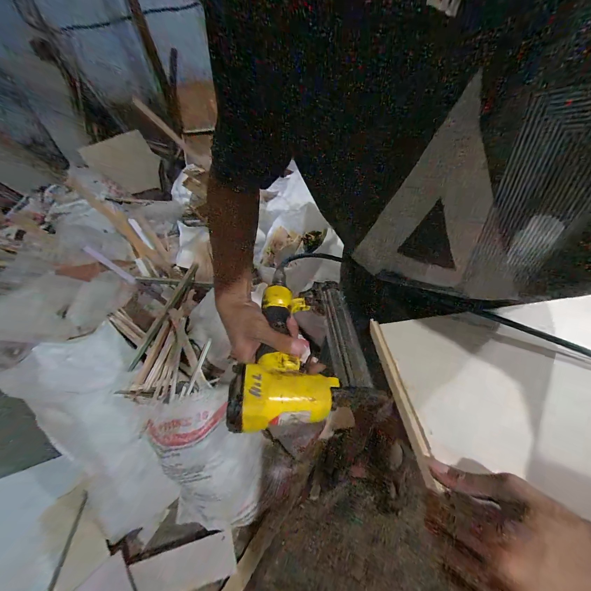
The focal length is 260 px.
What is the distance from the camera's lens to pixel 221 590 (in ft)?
2.540

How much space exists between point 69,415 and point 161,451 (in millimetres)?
321

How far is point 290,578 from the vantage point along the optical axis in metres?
0.795

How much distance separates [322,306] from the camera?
40.5 centimetres

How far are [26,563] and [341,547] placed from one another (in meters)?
1.441

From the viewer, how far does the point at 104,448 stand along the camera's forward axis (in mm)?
870

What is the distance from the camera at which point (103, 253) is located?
3.405 ft

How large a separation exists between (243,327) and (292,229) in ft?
2.638

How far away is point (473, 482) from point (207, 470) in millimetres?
753

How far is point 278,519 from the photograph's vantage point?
883 mm

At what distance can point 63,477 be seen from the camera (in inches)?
48.43

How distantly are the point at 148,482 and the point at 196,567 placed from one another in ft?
0.975

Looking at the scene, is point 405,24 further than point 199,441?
No

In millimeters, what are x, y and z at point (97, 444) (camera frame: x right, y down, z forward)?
(-655, 492, 856)

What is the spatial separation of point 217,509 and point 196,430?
0.285 m

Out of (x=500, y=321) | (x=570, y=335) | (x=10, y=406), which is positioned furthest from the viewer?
(x=10, y=406)

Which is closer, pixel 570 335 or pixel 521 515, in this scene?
pixel 521 515

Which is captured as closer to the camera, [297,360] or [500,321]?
[297,360]

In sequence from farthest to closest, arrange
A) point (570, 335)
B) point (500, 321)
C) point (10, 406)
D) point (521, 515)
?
point (10, 406) → point (570, 335) → point (500, 321) → point (521, 515)

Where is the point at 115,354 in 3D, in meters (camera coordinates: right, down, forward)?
(-0.651, 0.211, 0.932)

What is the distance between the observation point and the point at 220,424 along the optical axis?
755 mm

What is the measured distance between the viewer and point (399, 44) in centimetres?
28.0

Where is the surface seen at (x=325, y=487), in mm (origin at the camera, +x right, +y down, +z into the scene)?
(109, 704, 949)
